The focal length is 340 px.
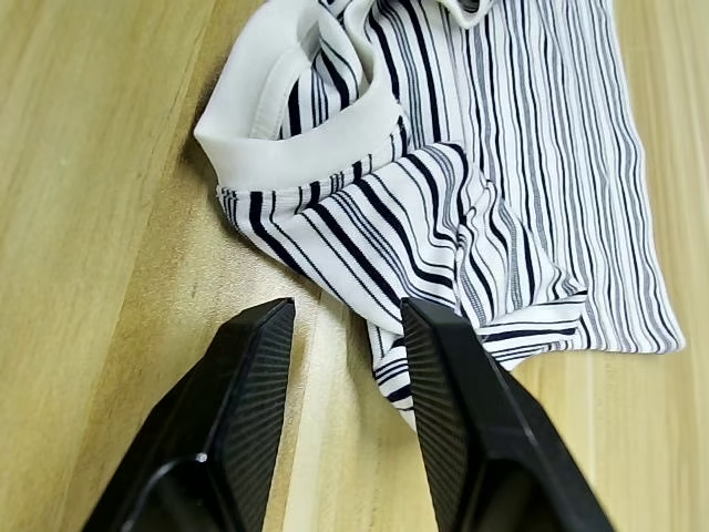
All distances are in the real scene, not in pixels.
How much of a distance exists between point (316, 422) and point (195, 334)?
0.053 metres

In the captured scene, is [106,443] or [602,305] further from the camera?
[602,305]

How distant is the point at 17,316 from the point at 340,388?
0.324ft

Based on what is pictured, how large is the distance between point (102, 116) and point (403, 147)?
10.2 cm

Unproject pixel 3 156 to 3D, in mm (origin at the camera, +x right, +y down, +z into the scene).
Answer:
(-98, -36, 92)

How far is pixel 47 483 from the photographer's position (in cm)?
8.5

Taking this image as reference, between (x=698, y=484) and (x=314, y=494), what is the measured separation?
0.306m

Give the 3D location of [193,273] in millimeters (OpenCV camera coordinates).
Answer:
(-52, -4, 109)

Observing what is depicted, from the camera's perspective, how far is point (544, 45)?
22.7 centimetres

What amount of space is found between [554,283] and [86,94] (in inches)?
8.37

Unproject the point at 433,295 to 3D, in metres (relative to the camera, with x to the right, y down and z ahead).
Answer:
(0.032, 0.004, 0.135)

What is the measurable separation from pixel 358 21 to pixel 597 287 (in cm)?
20.3

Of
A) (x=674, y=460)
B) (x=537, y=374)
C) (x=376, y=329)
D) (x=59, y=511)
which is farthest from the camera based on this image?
(x=674, y=460)

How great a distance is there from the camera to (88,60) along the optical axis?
0.105 metres

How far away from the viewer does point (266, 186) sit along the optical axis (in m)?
0.110

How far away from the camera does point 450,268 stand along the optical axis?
0.139m

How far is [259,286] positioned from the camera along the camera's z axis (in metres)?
0.119

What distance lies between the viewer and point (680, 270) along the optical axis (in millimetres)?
273

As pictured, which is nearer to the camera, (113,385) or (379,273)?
(113,385)

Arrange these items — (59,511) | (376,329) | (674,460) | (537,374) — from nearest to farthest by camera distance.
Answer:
(59,511) → (376,329) → (537,374) → (674,460)

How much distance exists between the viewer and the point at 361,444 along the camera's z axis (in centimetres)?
13.0

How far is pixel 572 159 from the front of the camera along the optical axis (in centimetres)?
22.4
